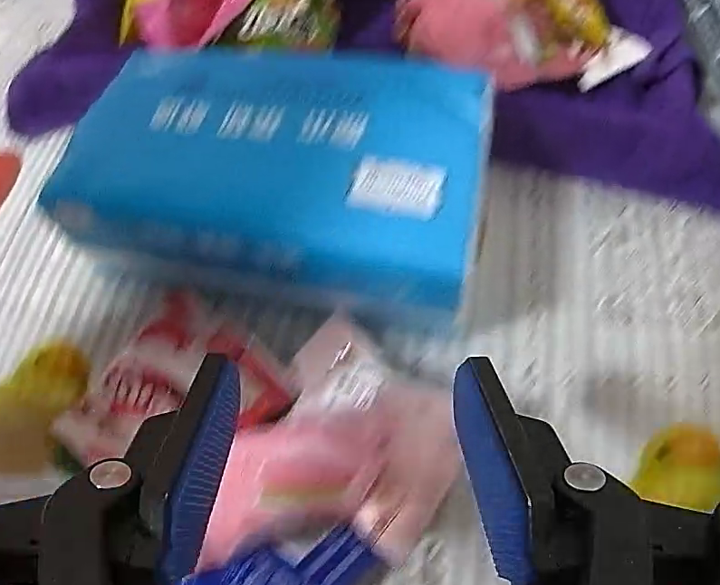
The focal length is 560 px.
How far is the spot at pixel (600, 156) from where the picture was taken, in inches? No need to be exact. 8 in
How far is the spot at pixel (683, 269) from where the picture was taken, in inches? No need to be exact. 8 in
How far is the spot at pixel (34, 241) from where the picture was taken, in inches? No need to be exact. 9 in
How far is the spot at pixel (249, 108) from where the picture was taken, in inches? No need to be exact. 7 in
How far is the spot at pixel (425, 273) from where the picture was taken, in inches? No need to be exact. 6 in
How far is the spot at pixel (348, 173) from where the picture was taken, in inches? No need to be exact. 6 in
